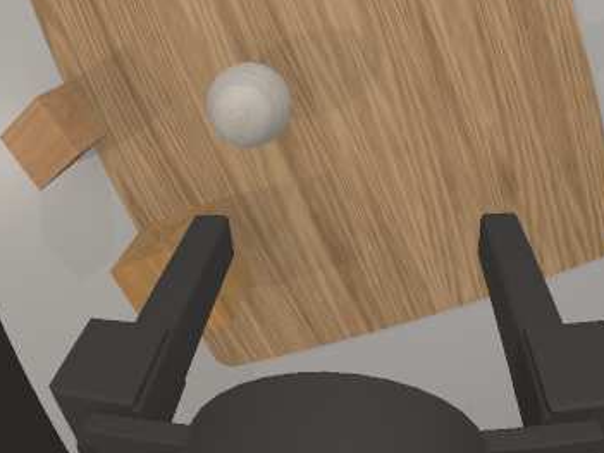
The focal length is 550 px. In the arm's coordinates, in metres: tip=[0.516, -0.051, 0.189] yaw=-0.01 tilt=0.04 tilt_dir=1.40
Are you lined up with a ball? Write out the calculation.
Ball: pixel (248, 105)
Going straight down, the gripper lands at: (361, 142)
Error right in the picture ≈ -0.046 m
Error up in the picture ≈ 0.031 m
Picture right, in the arm's axes = (cos(yaw), sin(yaw)) = (cos(-0.01), sin(-0.01)) = (1.000, -0.010)
Picture up, in the arm's axes = (-sin(yaw), cos(yaw)) = (0.010, 1.000)
Move = error right × picture right + error up × picture up = -0.046 × (1.000, -0.010) + 0.031 × (0.010, 1.000) = (-0.046, 0.031) m
Target = tip + move = (0.516, -0.051) + (-0.046, 0.031) = (0.470, -0.020) m
Distance to move = √((-0.046)² + 0.031²) = 0.055 m
Lined up (within 0.02 m)? 0.055 ≥ 0.02, so no
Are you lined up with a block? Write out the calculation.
Block: pixel (52, 133)
Going straight down, the gripper lands at: (361, 142)
Error right in the picture ≈ -0.150 m
Error up in the picture ≈ 0.019 m
Picture right, in the arm's axes = (cos(yaw), sin(yaw)) = (cos(-0.01), sin(-0.01)) = (1.000, -0.010)
Picture up, in the arm's axes = (-sin(yaw), cos(yaw)) = (0.010, 1.000)
Move = error right × picture right + error up × picture up = -0.150 × (1.000, -0.010) + 0.019 × (0.010, 1.000) = (-0.150, 0.021) m
Target = tip + move = (0.516, -0.051) + (-0.150, 0.021) = (0.366, -0.030) m
Distance to move = √((-0.150)² + 0.021²) = 0.151 m
Lined up (within 0.02 m)? 0.151 ≥ 0.02, so no
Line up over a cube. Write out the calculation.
Cube: pixel (155, 255)
Going straight down, the gripper lands at: (361, 142)
Error right in the picture ≈ -0.098 m
Error up in the picture ≈ -0.039 m
Picture right, in the arm's axes = (cos(yaw), sin(yaw)) = (cos(-0.01), sin(-0.01)) = (1.000, -0.010)
Picture up, in the arm's axes = (-sin(yaw), cos(yaw)) = (0.010, 1.000)
Move = error right × picture right + error up × picture up = -0.098 × (1.000, -0.010) + (-0.039) × (0.010, 1.000) = (-0.098, -0.038) m
Target = tip + move = (0.516, -0.051) + (-0.098, -0.038) = (0.418, -0.089) m
Distance to move = √((-0.098)² + (-0.038)²) = 0.105 m
Already lined up (within 0.02 m)? 0.105 ≥ 0.02, so no
